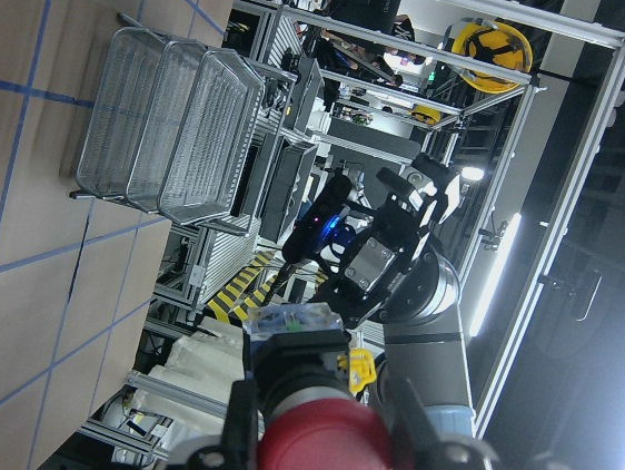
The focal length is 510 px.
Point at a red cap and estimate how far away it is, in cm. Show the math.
Position in the image: (328, 443)
Edges: (259, 443), (389, 443)
Size in pixels = 389 - 259 = 130 px
Physical size ≈ 3.4 cm
Depth = focal length · physical size / size in pixels = 510 · 3.4 / 130 = 13.3 cm
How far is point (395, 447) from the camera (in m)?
0.138
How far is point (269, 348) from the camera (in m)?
0.170
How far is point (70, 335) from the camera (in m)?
0.973
